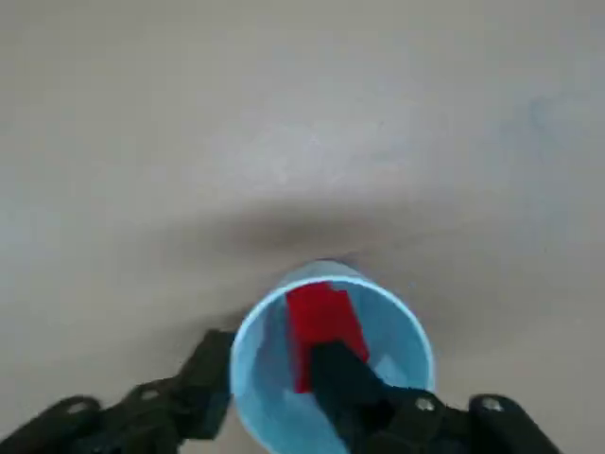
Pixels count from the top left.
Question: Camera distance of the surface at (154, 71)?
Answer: 203 mm.

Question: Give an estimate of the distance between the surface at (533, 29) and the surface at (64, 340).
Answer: 326 mm.

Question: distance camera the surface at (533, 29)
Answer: 200 mm.

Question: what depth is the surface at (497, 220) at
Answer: 211 mm.

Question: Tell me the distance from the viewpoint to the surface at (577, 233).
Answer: 212 mm.

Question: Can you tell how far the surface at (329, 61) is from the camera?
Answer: 202 mm.

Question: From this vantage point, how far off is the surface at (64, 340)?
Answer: 221 mm.

